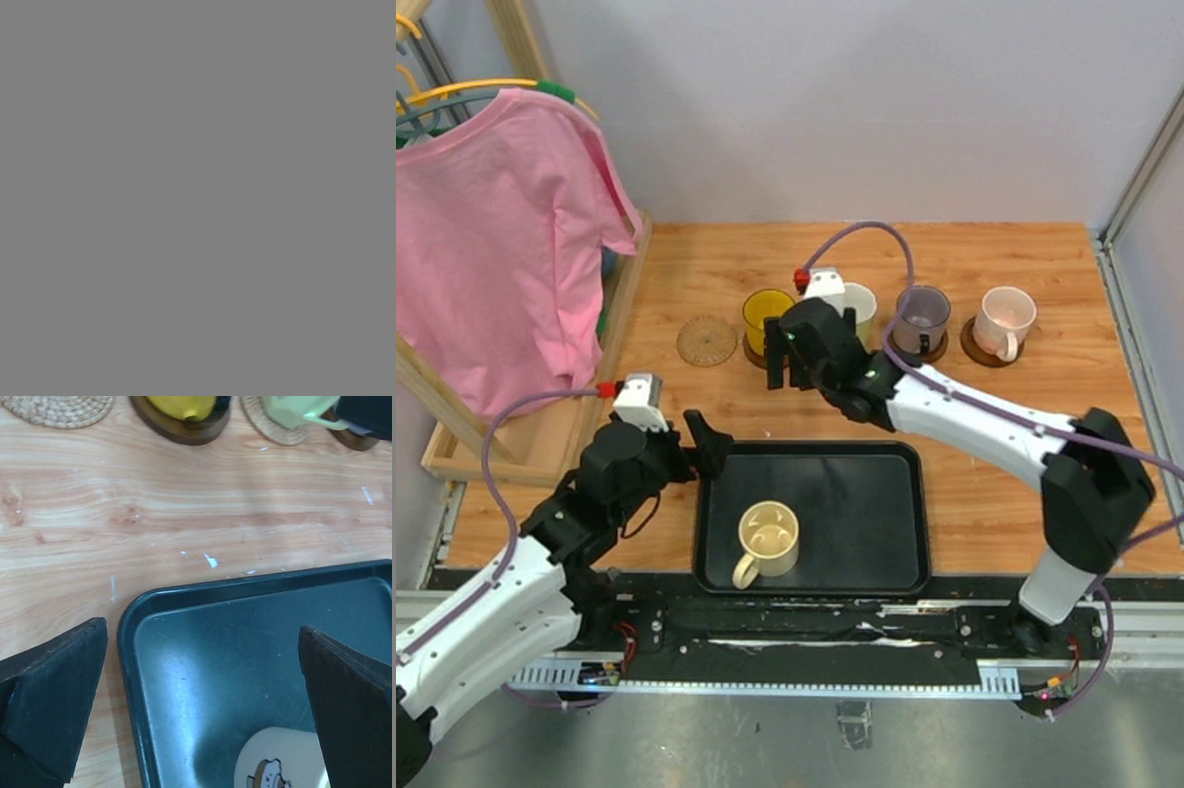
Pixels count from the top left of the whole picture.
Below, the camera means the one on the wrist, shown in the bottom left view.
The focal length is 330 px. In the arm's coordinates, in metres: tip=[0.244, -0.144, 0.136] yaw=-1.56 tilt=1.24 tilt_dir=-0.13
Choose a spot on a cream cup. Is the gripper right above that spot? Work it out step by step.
Cream cup: pixel (282, 764)
Going straight down, the gripper lands at: (141, 659)
Error right in the image ≈ 0.088 m
Error up in the image ≈ -0.069 m
Image right, in the arm's axes = (cos(yaw), sin(yaw)) = (cos(-1.56), sin(-1.56)) = (0.011, -1.000)
Image up, in the arm's axes = (-sin(yaw), cos(yaw)) = (1.000, 0.011)
Move = error right · image right + error up · image up = 0.088 · (0.011, -1.000) + (-0.069) · (1.000, 0.011) = (-0.068, -0.089) m
Target = tip + move = (0.244, -0.144) + (-0.068, -0.089) = (0.176, -0.233) m
Length of the move = √((-0.068)² + (-0.089)²) = 0.112 m
Lined up (within 0.02 m)? 0.112 ≥ 0.02, so no
